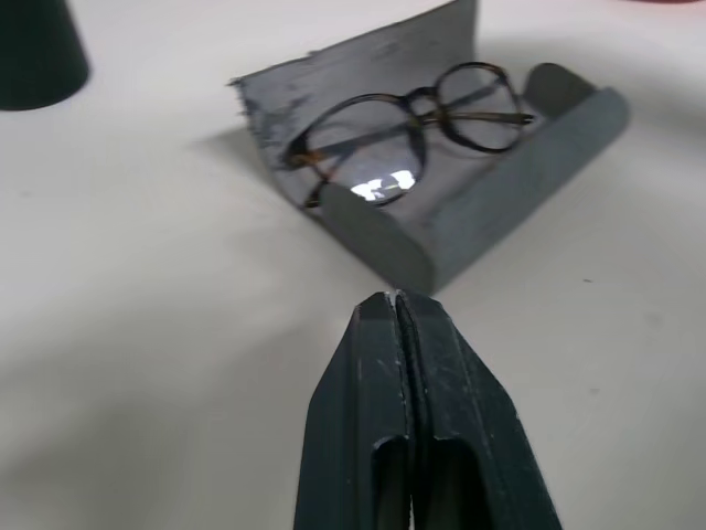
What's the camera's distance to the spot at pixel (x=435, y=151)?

about 0.210 m

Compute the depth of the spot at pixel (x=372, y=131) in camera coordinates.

about 0.208 m

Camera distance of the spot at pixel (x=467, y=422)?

about 0.060 m

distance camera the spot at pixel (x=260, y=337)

about 0.147 m

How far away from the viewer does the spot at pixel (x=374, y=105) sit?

about 0.213 m

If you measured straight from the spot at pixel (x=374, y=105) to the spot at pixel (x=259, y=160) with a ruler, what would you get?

about 0.062 m

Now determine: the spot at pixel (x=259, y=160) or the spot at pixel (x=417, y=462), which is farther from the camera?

the spot at pixel (x=259, y=160)

